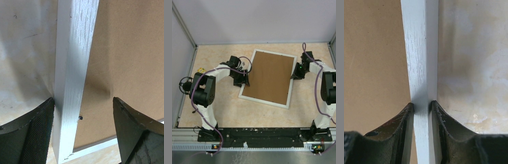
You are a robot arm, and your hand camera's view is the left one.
lateral delta fingertips to the board @ column 155, row 51
A rough figure will do.
Answer: Right: 7 cm.
Is the gripper going to be short of the board @ column 155, row 51 even after moving 7 cm in the direction it points? (Y/N)
Answer: N.
